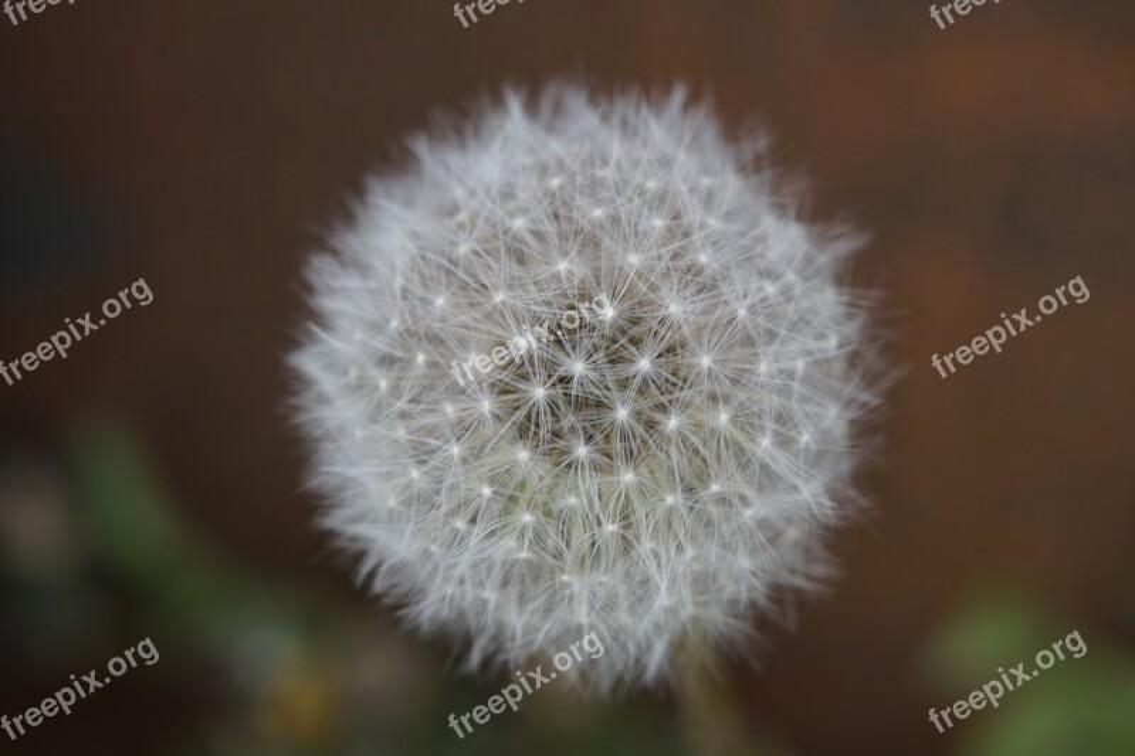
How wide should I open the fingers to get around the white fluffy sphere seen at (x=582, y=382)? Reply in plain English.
Looks like 4.4 centimeters.
